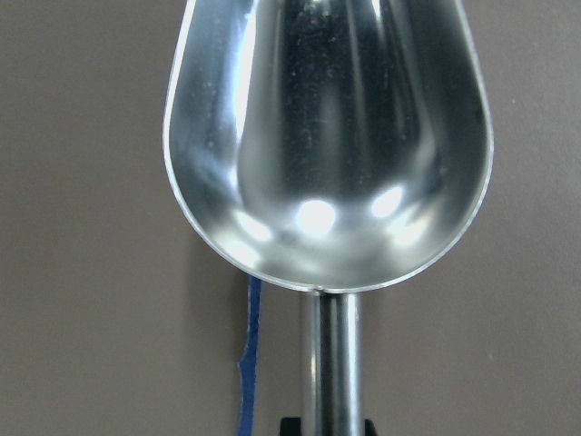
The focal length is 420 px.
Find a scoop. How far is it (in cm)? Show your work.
Pixel: (328, 127)
Opposite edges: (187, 217), (473, 217)
Apparent span = 473 − 187 = 286 px
Actual span ≈ 8.5 cm
Distance = focal length × actual span / apparent span = 420 × 8.5 / 286 = 12.5 cm
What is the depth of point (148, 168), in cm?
22.0
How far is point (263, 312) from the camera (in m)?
0.217
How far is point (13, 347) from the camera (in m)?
0.222
